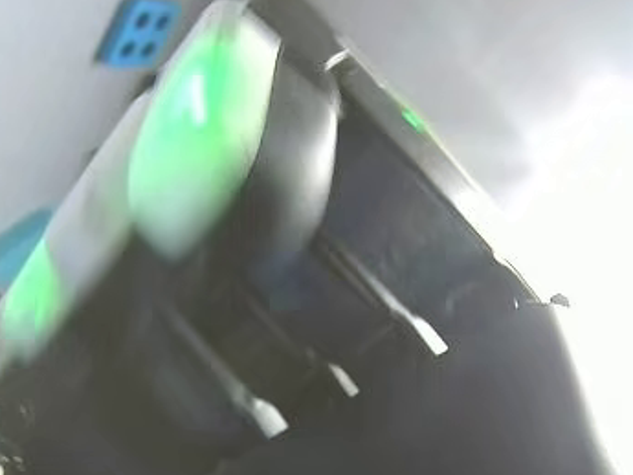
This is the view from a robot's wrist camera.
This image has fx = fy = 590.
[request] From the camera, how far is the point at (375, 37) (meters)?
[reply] 0.427
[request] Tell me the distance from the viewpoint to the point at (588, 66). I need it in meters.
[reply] 0.401
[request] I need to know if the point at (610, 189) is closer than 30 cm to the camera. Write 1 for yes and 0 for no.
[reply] 0
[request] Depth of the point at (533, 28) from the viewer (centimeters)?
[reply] 39.6
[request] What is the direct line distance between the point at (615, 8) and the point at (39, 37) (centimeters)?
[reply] 32.8
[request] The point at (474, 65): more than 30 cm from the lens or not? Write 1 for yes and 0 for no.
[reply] 1
